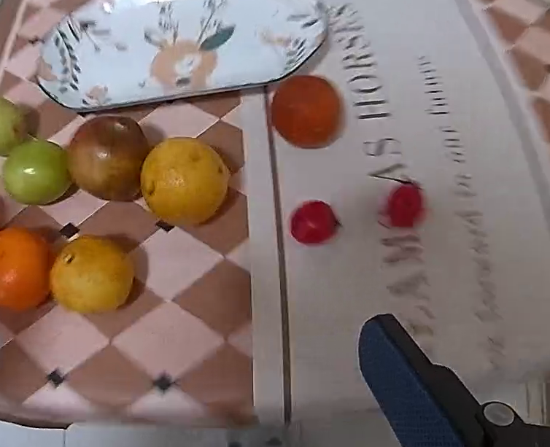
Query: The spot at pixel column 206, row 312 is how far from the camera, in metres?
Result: 0.304
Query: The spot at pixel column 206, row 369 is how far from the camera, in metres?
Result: 0.289
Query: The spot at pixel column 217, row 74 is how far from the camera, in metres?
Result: 0.369
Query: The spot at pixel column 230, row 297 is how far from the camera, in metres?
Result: 0.307
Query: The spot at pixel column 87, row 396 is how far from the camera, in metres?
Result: 0.282
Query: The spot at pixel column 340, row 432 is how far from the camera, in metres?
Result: 0.962
